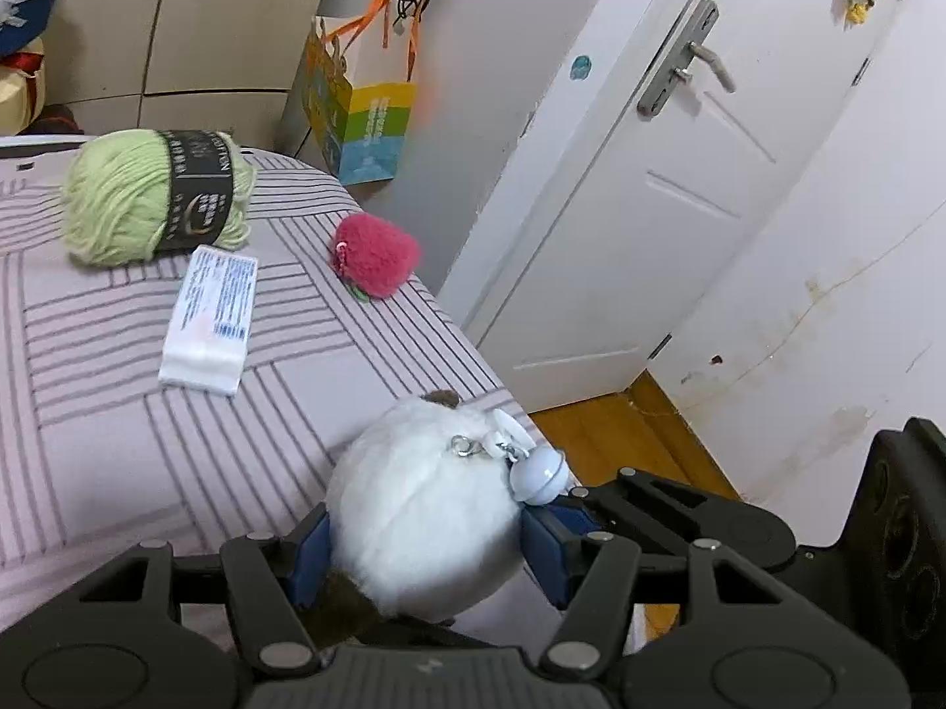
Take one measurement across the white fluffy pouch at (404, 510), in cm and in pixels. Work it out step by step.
Physical span ≈ 5.6 cm
Endpoints: (331, 518), (513, 500)
Span in the image = √((513 − 331)² + (518 − 500)²) = 183 px
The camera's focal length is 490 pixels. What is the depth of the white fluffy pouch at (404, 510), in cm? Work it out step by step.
Depth = focal length × physical span / span in the image = 490 × 5.6 / 183 = 15.0 cm
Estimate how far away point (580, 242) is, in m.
0.78
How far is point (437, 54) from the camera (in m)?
0.61
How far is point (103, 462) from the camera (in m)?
0.18
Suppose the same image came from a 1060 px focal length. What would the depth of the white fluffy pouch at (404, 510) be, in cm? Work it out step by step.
Depth = focal length × physical span / span in the image = 1060 × 5.6 / 183 = 32.4 cm
